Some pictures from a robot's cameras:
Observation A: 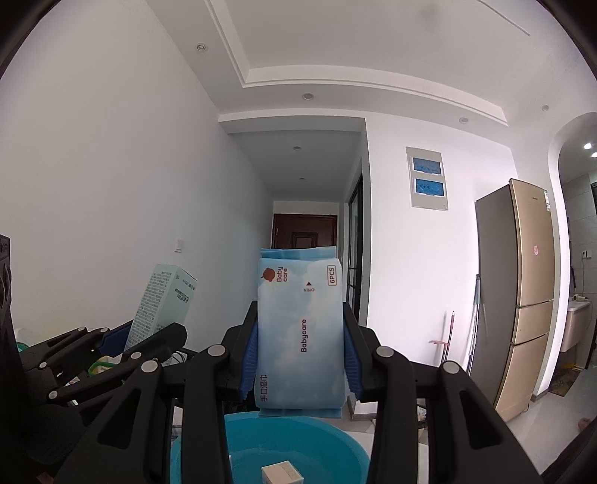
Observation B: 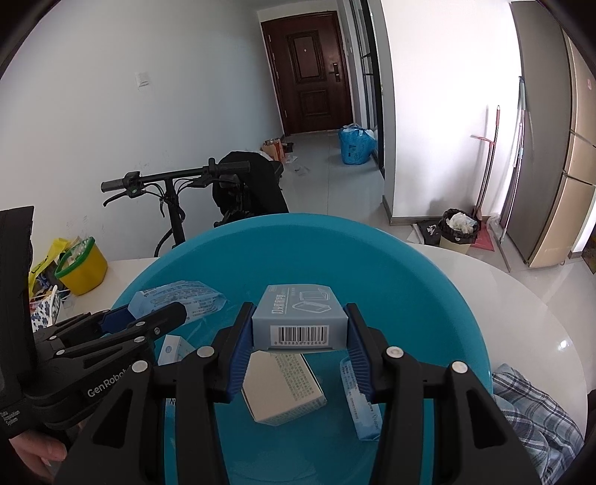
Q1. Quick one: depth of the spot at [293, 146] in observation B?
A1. Its depth is about 3.13 m.

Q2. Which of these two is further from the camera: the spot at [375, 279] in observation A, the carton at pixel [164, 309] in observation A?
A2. Probably the spot at [375, 279] in observation A.

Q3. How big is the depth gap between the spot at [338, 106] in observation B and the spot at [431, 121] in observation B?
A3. It's 2.23 m deeper.

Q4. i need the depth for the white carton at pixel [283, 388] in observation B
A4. It's roughly 0.15 m from the lens.

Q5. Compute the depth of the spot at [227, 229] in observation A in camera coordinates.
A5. 2.19 m, roughly.

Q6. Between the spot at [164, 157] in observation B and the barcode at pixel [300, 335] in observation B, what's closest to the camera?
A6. That's the barcode at pixel [300, 335] in observation B.

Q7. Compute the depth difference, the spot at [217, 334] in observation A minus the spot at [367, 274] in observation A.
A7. The spot at [217, 334] in observation A is 0.45 m farther back.

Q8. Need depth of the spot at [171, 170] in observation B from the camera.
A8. 1.13 m or so.

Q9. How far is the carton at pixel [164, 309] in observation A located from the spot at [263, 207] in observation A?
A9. Looks like 3.62 m.

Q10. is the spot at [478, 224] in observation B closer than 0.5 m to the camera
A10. nope

